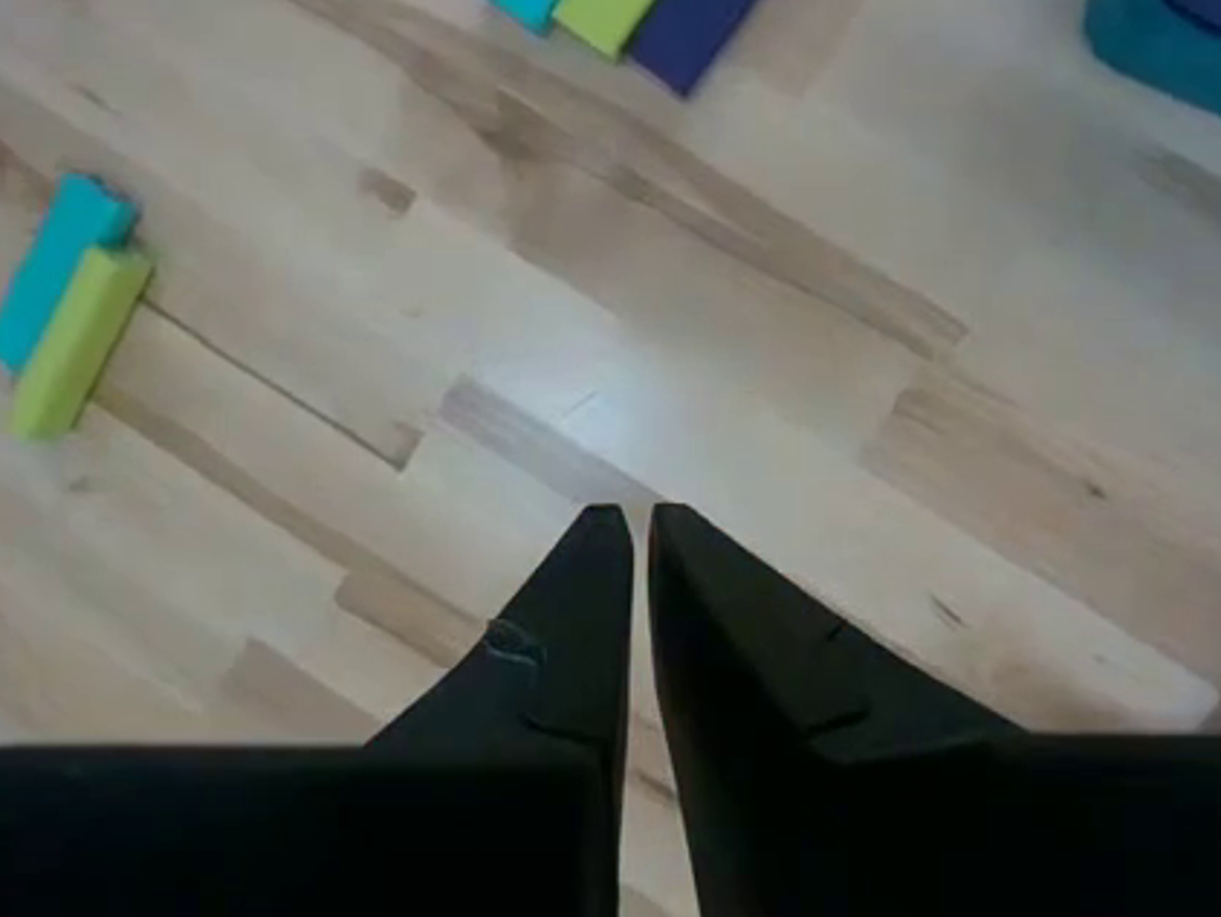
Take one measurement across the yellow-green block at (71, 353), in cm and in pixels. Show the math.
Real size ≈ 7.8 cm
Edges: (26, 439), (126, 250)
Apparent size = √((126 - 26)² + (439 - 250)²) = 214 px
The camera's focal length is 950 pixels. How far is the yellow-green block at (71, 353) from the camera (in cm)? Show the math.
Depth = focal length · real size / apparent size = 950 · 7.8 / 214 = 34.6 cm
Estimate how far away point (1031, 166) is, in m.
0.289
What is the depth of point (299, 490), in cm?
34.5
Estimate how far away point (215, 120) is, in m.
0.332
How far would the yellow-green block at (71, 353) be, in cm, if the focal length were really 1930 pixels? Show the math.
Depth = focal length · real size / apparent size = 1930 · 7.8 / 214 = 70.3 cm
